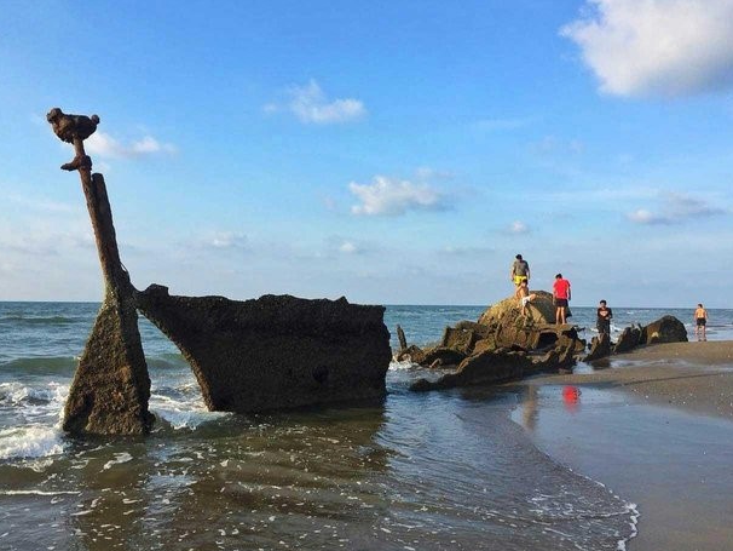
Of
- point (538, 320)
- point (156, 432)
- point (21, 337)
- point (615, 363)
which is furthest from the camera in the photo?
point (21, 337)

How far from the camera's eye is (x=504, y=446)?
759 cm

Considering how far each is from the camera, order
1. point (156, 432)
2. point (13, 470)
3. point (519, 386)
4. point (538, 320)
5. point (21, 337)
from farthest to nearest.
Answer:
1. point (21, 337)
2. point (538, 320)
3. point (519, 386)
4. point (156, 432)
5. point (13, 470)

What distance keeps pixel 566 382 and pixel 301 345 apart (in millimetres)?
5997

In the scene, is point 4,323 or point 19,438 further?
point 4,323

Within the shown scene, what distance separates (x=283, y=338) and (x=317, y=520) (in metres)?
5.15

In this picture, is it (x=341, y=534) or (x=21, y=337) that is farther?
(x=21, y=337)

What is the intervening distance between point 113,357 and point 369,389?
4605mm

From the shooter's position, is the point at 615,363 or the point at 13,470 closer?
the point at 13,470

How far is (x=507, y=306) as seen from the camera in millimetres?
21309

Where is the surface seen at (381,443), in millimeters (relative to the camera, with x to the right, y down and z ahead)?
(183, 2034, 7721)

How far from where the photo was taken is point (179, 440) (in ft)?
25.8

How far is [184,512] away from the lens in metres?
5.16

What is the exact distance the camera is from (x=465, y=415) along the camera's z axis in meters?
9.66

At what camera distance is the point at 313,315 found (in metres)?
10.3

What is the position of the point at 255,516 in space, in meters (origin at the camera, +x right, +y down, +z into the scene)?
(-0.88, 1.92, 5.08)

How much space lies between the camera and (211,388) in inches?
367

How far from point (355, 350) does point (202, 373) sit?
9.05 ft

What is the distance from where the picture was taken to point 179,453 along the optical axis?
7177mm

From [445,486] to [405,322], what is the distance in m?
47.4

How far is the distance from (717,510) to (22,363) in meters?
17.5

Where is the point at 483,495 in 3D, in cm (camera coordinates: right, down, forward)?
(103, 195, 565)

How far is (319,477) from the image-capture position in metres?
6.21
